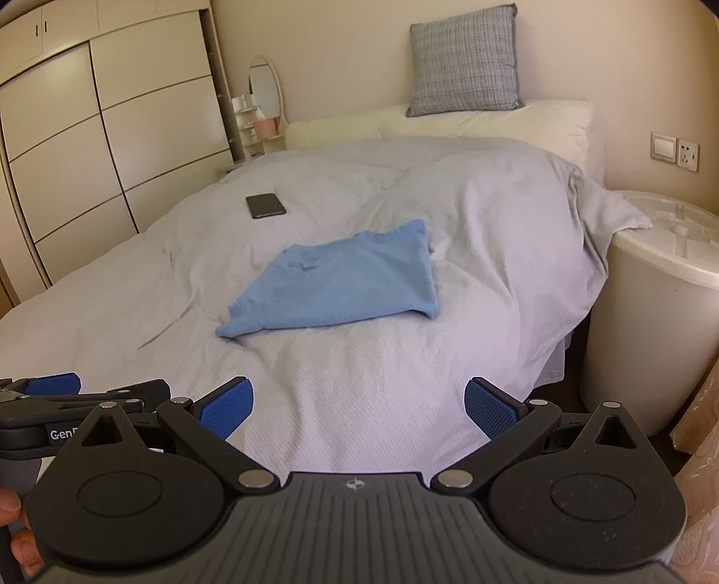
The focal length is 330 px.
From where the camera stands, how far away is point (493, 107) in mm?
784

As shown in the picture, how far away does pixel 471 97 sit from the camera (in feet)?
2.664

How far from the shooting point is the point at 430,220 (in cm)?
53.1

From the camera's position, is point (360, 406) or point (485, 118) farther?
point (485, 118)

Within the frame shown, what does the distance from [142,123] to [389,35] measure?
5.508 feet

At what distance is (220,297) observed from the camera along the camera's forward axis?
1.764 feet

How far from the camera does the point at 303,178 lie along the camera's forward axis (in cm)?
84.4

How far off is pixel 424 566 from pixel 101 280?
1071 millimetres

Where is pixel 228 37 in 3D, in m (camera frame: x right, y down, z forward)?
(-0.903, -1.907, 1.700)

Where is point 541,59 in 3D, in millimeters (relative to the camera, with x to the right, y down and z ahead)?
(571, -741, 693)

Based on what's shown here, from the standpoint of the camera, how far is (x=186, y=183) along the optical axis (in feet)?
6.553

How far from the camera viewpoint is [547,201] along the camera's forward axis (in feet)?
1.769

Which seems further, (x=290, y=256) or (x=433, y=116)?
(x=433, y=116)

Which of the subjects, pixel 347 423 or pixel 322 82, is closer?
pixel 347 423

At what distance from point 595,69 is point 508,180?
0.601m

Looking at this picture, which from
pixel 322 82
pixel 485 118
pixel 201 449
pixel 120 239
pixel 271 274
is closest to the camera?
pixel 201 449

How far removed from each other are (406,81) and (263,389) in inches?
49.75

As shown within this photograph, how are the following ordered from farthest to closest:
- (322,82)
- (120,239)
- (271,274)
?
(120,239) → (322,82) → (271,274)

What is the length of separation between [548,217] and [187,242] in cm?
79.1

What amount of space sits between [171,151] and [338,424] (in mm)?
2303

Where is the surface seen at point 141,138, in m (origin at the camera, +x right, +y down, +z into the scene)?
(-1.410, -1.091, 1.679)

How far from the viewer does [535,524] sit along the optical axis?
40mm

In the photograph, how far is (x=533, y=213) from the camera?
506mm
